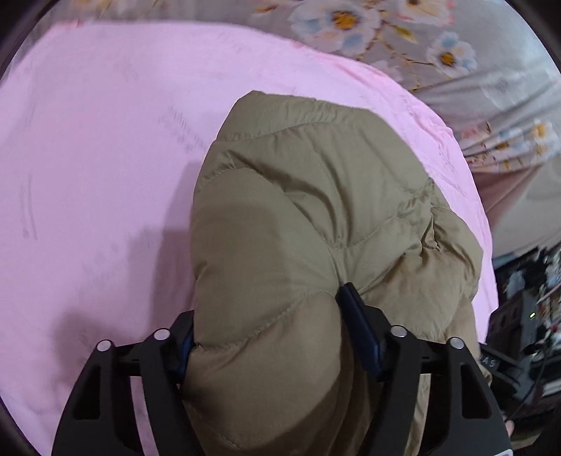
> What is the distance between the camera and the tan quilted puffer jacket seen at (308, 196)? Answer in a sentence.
In camera coordinates, the tan quilted puffer jacket seen at (308, 196) has a depth of 12.7 centimeters.
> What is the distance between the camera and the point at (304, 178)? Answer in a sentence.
In camera coordinates, the point at (304, 178) has a depth of 12.5 centimeters.
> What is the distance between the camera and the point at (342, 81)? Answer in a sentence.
In camera coordinates, the point at (342, 81) has a depth of 41.1 centimeters.
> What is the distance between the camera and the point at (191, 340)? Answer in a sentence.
In camera coordinates, the point at (191, 340) has a depth of 7.6 centimeters.
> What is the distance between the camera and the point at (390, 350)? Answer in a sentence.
In camera coordinates, the point at (390, 350) has a depth of 6.6 centimeters.
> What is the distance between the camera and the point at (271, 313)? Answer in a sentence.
In camera coordinates, the point at (271, 313) has a depth of 8.0 centimeters.
